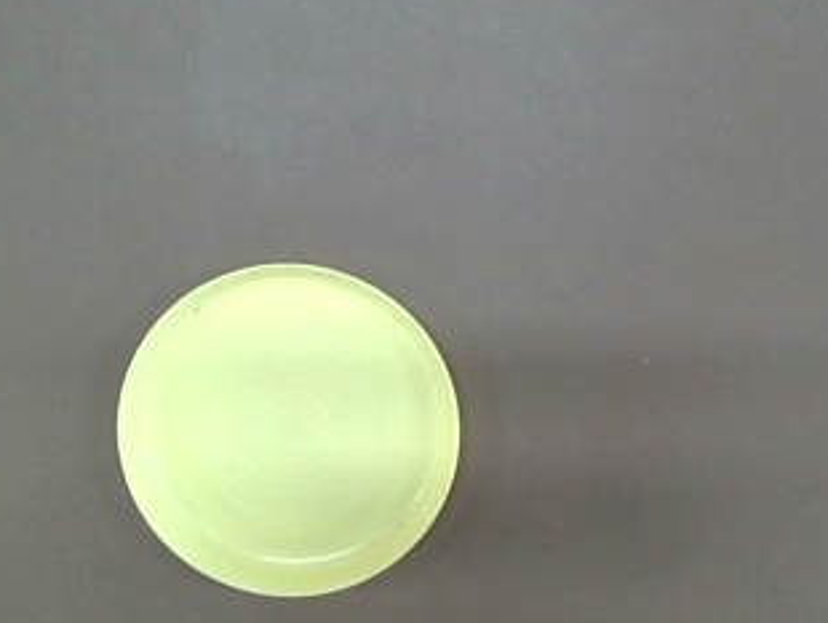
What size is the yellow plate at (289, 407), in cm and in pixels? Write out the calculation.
Actual span ≈ 18.7 cm
Edges: (118, 430), (458, 430)
Span in the image = 458 - 118 = 340 px
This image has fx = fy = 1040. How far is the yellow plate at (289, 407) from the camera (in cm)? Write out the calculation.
Distance from the camera = focal length * actual span / span in the image = 1040 * 18.7 / 340 = 57.2 cm
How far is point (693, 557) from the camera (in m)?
0.59
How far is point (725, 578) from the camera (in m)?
0.59
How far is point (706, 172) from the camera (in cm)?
56.6
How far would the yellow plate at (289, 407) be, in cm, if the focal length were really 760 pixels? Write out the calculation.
Distance from the camera = focal length * actual span / span in the image = 760 * 18.7 / 340 = 41.8 cm
